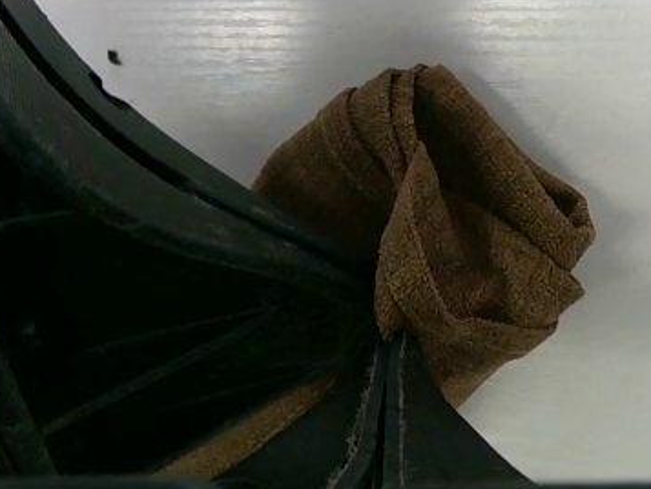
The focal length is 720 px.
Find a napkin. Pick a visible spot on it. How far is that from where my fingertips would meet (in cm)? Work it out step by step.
Where the fingertips would meet: at (392, 354), depth ≈ 14.9 cm
Napkin: at (471, 234), depth ≈ 16.2 cm
Forward = object depth - fingertip depth = 16.2 - 14.9 = 1.3 cm
Right of the fingertips ≈ 1.7 cm
Down from the fingertips ≈ -2.5 cm
Total distance = √(forward² + right² + down²) = √(1.3² + 1.7² + (-2.5)²) = 3.3 cm
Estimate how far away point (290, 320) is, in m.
0.144
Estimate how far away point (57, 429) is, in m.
0.119
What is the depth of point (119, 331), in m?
0.123
